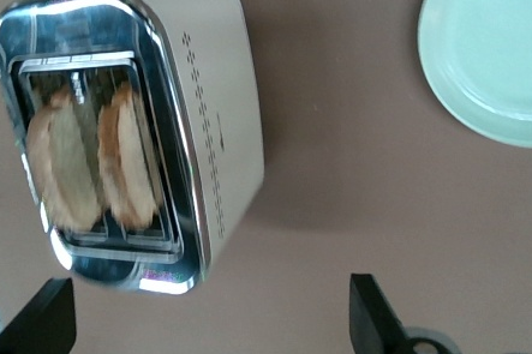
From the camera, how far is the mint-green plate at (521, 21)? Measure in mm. Depth: 390 millimetres.
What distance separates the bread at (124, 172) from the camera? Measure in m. Maybe 0.309 metres.
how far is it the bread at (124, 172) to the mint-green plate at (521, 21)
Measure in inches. 13.6 inches
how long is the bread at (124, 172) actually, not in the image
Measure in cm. It comes to about 9.2 centimetres.
